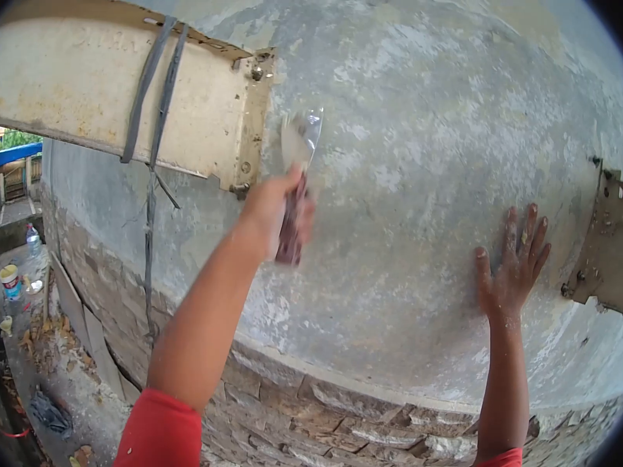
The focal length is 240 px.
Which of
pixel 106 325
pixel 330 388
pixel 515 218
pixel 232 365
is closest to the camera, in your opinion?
pixel 515 218

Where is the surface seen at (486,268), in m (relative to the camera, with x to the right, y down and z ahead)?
(0.229, 0.045, 0.248)

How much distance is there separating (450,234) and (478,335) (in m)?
0.185

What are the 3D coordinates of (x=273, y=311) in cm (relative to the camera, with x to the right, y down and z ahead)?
(-6.6, 13.8, 40.6)

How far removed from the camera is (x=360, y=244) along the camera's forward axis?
0.326 m

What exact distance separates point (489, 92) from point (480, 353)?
0.401 m

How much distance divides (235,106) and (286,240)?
0.221 m

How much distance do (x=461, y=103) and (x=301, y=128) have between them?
220 mm

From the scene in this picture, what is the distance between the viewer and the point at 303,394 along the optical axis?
404 millimetres

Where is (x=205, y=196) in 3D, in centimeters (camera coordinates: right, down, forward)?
(-19.0, -6.8, 39.8)

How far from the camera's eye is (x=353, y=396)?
0.368 metres

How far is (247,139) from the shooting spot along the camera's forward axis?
13.34 inches

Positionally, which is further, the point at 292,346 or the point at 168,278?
the point at 168,278

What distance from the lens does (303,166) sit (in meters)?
0.280

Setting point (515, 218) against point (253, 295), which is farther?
point (253, 295)

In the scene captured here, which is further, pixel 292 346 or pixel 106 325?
pixel 106 325

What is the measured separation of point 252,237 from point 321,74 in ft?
0.792

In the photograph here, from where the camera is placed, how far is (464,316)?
294 mm

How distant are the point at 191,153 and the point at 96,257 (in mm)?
774

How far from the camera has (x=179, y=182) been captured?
41.2 centimetres

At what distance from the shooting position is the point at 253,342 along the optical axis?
433 millimetres

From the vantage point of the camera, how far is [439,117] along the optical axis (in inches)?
9.76

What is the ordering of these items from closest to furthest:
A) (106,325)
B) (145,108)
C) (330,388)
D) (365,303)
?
(145,108), (365,303), (330,388), (106,325)
